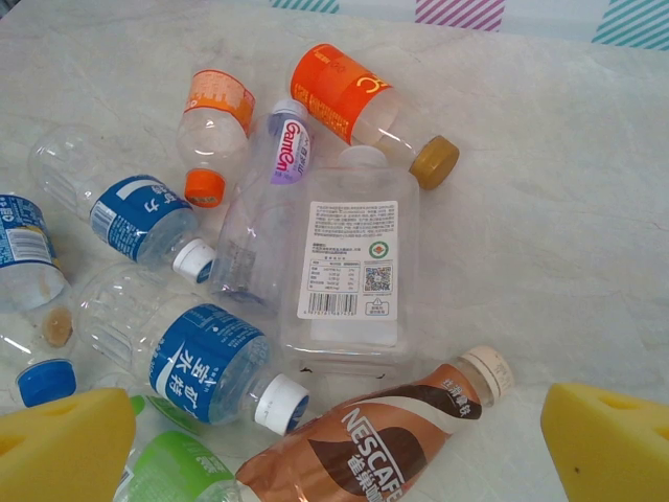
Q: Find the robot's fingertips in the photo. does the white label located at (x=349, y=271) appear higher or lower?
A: In the photo, the white label located at (x=349, y=271) appears higher than the robot's fingertips.
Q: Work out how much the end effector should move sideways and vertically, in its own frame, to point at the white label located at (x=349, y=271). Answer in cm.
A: Move the gripper 1.0 cm right and 5.3 cm down.
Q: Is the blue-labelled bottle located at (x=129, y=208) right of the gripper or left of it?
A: Left, that's it.
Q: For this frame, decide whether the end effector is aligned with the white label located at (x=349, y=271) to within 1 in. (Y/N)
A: N
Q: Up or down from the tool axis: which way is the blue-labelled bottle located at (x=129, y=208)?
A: Move the gripper down.
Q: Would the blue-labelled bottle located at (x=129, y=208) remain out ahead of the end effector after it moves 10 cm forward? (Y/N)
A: Y
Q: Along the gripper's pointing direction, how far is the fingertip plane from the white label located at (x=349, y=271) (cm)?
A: Still 15.9 cm.
